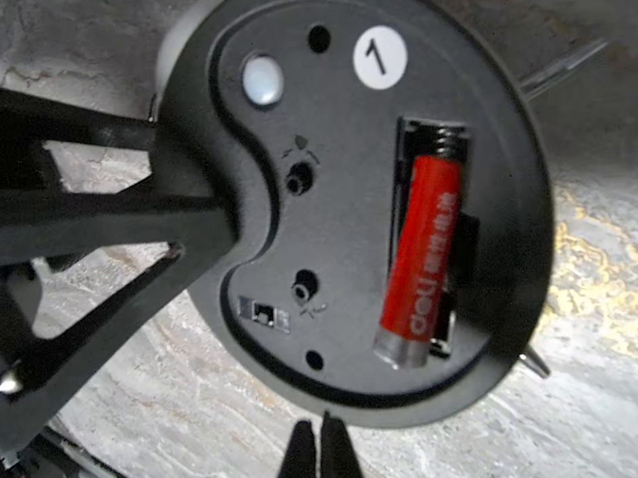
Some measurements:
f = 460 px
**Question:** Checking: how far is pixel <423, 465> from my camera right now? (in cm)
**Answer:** 20.3 cm

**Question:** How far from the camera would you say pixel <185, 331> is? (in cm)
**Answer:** 25.8 cm

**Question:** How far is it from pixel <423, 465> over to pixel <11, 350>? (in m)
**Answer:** 0.160 m

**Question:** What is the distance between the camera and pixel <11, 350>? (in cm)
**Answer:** 12.5 cm

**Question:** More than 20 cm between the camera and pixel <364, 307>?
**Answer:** No

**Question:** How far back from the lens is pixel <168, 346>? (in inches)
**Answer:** 10.6 in

